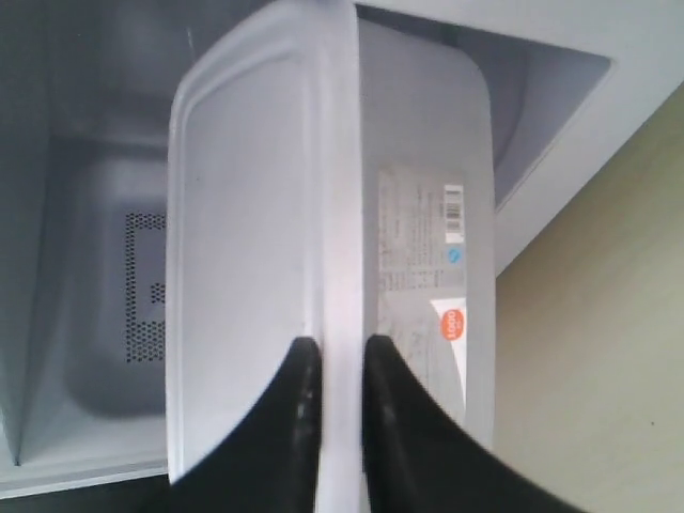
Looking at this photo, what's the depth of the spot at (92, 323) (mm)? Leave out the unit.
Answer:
369
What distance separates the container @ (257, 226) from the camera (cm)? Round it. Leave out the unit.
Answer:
15
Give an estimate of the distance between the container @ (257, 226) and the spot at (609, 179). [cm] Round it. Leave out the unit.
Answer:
14
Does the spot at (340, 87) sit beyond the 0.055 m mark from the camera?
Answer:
yes
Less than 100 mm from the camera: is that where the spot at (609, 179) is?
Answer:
no
